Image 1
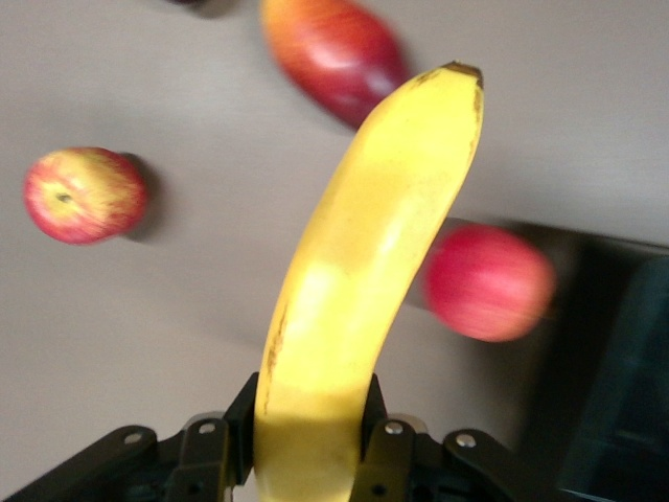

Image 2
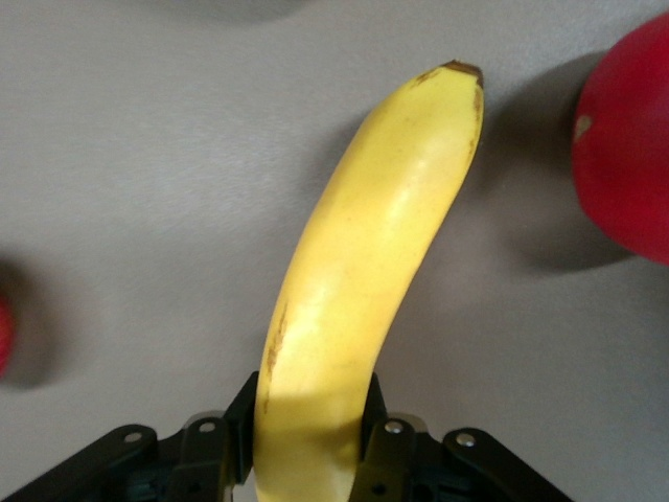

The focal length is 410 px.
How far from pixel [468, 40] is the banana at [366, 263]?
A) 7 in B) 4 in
B)
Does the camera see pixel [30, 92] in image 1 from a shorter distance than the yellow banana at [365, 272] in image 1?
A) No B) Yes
A)
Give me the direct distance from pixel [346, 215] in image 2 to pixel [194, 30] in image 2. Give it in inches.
4 in
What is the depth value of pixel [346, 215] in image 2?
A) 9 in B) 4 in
B)
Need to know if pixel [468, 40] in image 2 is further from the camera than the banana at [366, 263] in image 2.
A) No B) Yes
B)
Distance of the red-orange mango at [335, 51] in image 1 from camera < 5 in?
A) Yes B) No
B)
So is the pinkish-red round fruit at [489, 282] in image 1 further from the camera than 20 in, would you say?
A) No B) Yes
A)
